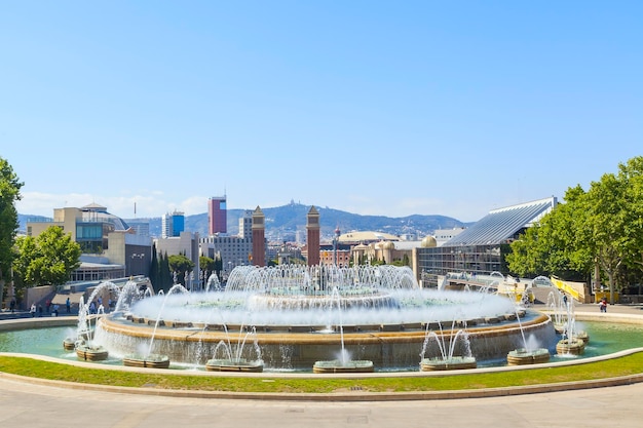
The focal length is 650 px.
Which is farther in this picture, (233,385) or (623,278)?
(623,278)

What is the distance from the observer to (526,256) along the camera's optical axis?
6762cm

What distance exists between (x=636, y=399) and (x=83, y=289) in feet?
160

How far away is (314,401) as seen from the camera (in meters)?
16.4

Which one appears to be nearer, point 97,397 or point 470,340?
point 97,397

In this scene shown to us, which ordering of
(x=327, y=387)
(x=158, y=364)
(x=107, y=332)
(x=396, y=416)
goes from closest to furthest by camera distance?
(x=396, y=416), (x=327, y=387), (x=158, y=364), (x=107, y=332)

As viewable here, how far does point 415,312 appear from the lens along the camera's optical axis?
28.0 metres

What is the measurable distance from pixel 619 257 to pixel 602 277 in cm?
827

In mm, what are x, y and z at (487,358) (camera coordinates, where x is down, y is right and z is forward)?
(5252, 6015, 23641)

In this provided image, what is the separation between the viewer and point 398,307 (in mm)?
32625

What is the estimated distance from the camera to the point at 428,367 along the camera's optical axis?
20.7m

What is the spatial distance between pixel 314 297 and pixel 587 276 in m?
37.8

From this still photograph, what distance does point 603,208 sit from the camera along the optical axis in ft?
158

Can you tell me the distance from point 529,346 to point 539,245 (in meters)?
40.4

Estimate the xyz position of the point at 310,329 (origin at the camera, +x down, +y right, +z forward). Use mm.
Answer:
(4323, -402, 24281)

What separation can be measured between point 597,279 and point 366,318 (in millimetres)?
32174

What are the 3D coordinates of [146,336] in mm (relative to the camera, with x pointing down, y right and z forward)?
(4552, -6522, 24281)

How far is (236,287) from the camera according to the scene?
5675cm

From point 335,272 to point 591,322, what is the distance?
56.3ft

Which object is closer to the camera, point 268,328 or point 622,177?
point 268,328

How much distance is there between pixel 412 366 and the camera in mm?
22219

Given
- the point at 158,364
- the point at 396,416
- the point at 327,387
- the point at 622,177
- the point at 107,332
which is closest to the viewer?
the point at 396,416

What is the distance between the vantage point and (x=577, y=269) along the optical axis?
5553 cm
